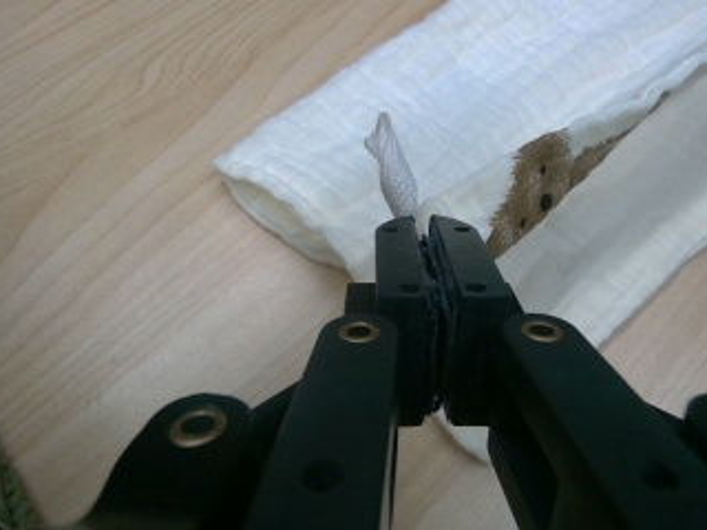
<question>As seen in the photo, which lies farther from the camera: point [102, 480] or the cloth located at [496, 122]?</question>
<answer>cloth located at [496, 122]</answer>
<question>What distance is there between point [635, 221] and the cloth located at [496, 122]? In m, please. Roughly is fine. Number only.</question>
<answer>0.07</answer>
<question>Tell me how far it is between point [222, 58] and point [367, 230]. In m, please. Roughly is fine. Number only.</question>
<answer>0.11</answer>
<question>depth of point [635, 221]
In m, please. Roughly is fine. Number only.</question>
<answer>0.17</answer>
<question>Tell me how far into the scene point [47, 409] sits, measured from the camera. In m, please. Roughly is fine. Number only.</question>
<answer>0.15</answer>
